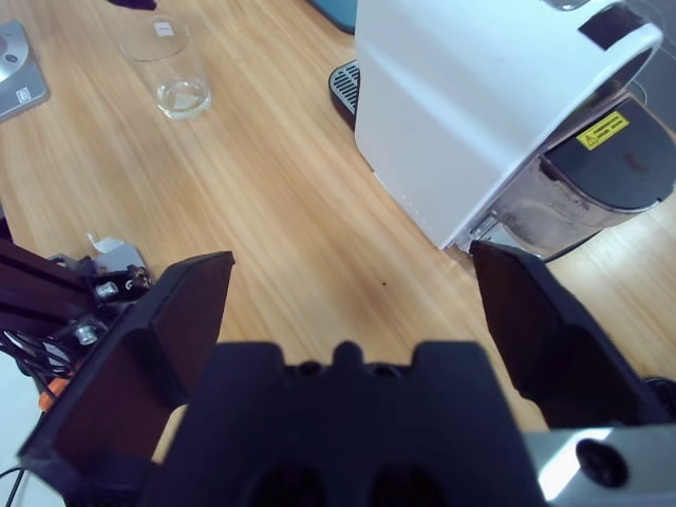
Compare the depth of the tumbler at x=169, y=63 and the machine at x=485, y=95. Which is farther? Tell me briefly. Answer: My answer is the tumbler.
how far away is point x=80, y=145 from the camera in this shot
Report lengths in millimeters. Tell me briefly. Answer: Approximately 371 millimeters.
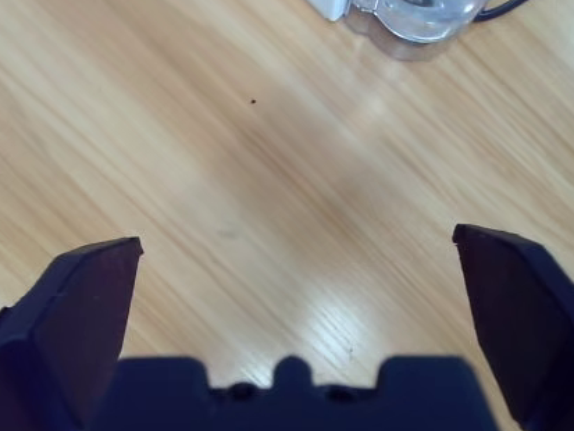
how far away is point x=175, y=269 from the camera in this shot
Report lengths in millimeters. Tell me briefly. Answer: Approximately 281 millimeters.
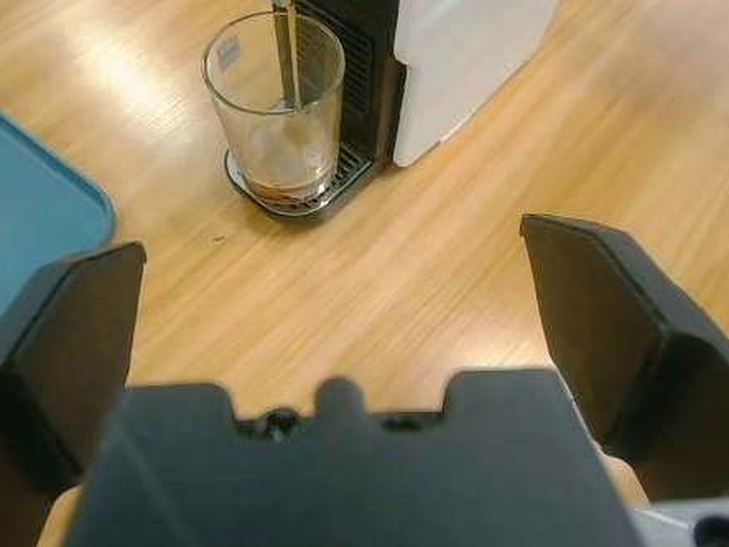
how far away is point x=566, y=56 from the camera in this shot
Report lengths in millimeters. Tell me briefly. Answer: Approximately 417 millimeters.
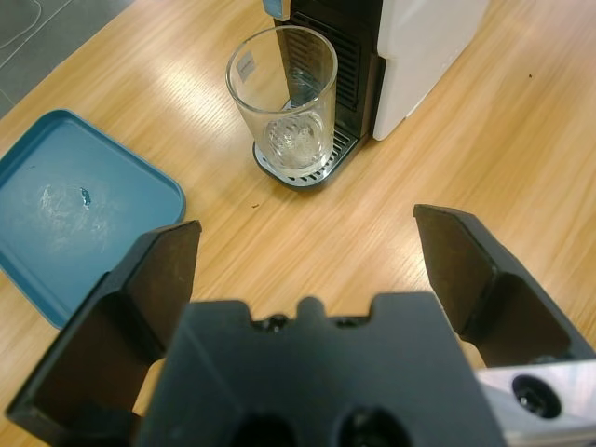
how far away is the black drip grate at x=341, y=143 from the camera in this shot
Report lengths in millimeters. Tell me briefly. Answer: Approximately 254 millimeters.
